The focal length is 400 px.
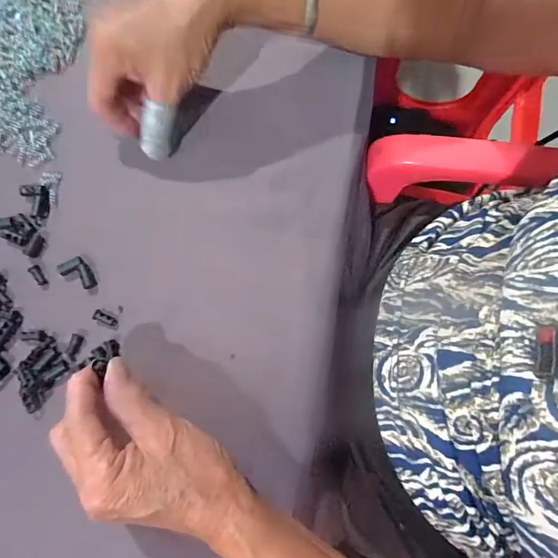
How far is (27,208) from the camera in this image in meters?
0.32

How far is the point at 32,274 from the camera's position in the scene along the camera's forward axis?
0.31 meters

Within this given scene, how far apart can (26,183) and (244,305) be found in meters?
0.20

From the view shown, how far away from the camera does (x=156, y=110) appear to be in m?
0.29

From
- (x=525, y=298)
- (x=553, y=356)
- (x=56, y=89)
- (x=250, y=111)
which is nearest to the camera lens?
(x=553, y=356)

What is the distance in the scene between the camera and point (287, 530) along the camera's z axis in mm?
241

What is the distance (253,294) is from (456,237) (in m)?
0.17

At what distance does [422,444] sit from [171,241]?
241 mm

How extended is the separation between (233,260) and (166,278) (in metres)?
0.05

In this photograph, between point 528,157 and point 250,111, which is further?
point 250,111

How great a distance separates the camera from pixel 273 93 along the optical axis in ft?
1.25

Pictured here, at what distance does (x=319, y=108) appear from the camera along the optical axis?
0.39 meters

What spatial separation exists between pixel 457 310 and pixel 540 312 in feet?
0.20

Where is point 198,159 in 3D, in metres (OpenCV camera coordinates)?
(-0.087, -0.128, 0.427)

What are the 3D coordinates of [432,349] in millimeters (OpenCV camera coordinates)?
(109, 50, 281)

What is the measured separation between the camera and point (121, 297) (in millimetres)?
306

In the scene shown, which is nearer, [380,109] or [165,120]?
[165,120]

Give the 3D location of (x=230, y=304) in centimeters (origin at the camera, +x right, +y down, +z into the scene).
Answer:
(-3.8, 2.0, 31.0)

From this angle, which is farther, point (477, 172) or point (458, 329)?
point (477, 172)

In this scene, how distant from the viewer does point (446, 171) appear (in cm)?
36.7

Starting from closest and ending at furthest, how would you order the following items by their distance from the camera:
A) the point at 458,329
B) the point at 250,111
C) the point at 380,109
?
the point at 458,329 → the point at 250,111 → the point at 380,109

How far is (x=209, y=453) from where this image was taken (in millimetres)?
237
